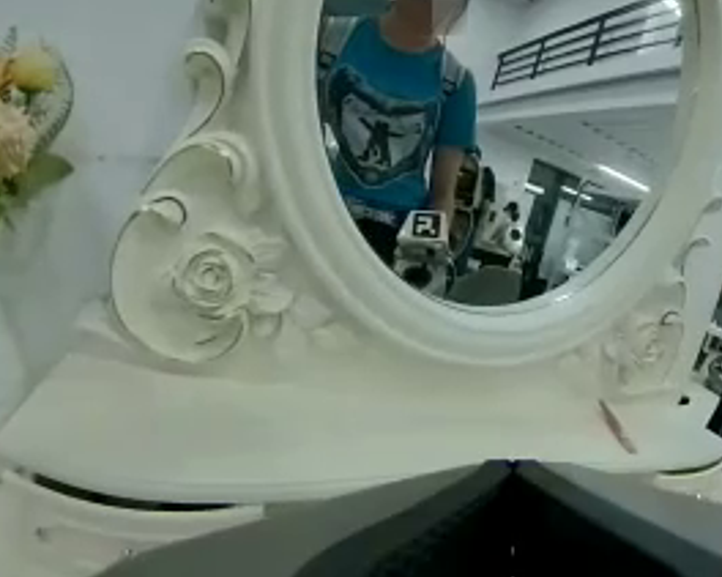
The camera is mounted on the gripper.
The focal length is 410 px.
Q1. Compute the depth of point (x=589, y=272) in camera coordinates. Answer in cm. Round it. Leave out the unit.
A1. 44

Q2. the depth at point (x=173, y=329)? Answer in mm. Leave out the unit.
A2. 357

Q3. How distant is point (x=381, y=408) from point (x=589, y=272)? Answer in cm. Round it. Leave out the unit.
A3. 29

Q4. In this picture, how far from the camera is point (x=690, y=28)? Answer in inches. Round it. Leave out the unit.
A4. 14

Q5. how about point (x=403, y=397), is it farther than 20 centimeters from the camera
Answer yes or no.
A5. Yes.

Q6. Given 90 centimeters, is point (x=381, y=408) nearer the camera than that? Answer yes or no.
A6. Yes.

